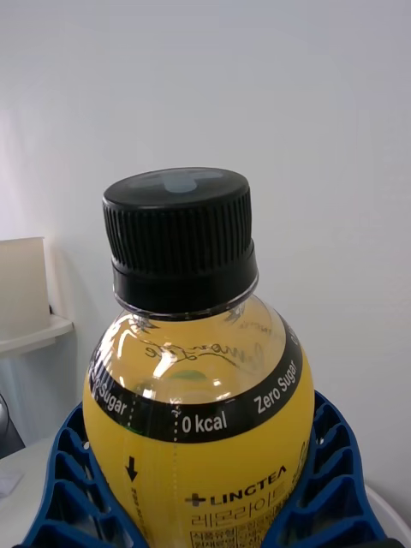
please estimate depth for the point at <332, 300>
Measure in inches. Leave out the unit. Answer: 11
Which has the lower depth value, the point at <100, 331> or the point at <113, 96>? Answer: point at <113, 96>
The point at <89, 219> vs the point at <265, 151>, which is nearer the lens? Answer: point at <265, 151>
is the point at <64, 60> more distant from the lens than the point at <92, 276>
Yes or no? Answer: no
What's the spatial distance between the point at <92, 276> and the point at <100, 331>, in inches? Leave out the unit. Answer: 5
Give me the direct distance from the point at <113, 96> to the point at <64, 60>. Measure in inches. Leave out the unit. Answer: 7
